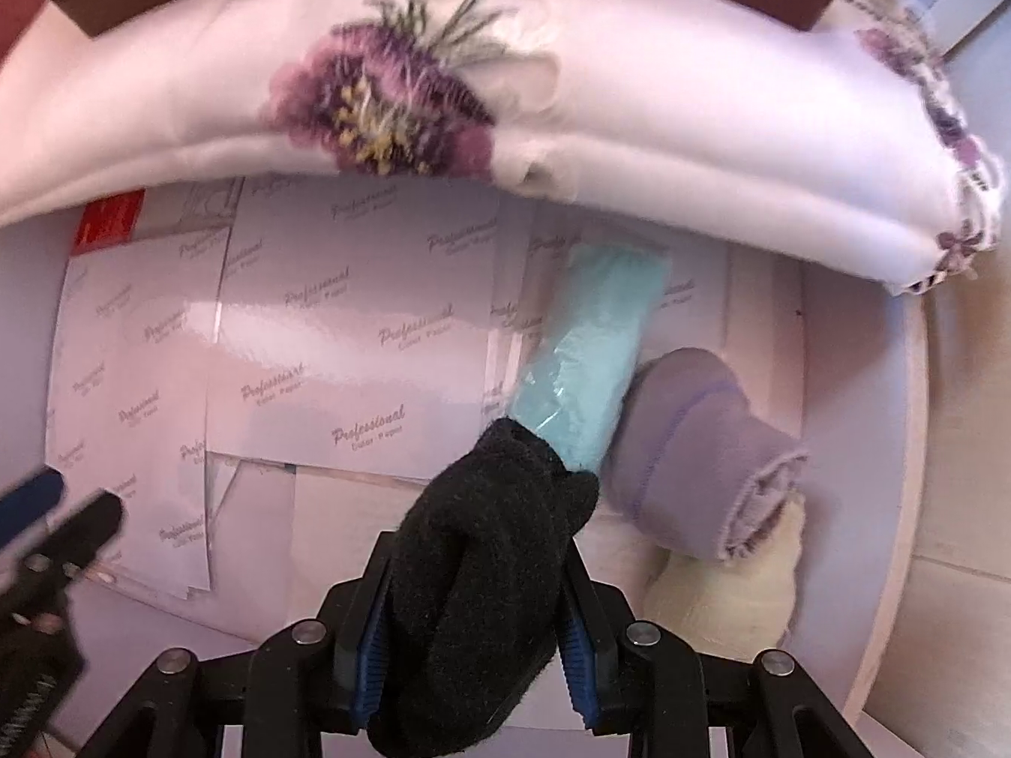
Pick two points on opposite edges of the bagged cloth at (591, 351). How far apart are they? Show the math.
True size ≈ 5.6 cm
Endpoints: (542, 333), (635, 367)
Size in pixels = √((635 − 542)² + (367 − 333)²) = 99 px
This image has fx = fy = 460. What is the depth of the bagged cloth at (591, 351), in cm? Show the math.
Depth = focal length × true size / size in pixels = 460 × 5.6 / 99 = 26.0 cm
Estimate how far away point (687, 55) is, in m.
0.071
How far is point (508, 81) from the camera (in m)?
0.084
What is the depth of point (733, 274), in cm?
28.0
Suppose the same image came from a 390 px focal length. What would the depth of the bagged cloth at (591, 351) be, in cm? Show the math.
Depth = focal length × true size / size in pixels = 390 × 5.6 / 99 = 22.1 cm
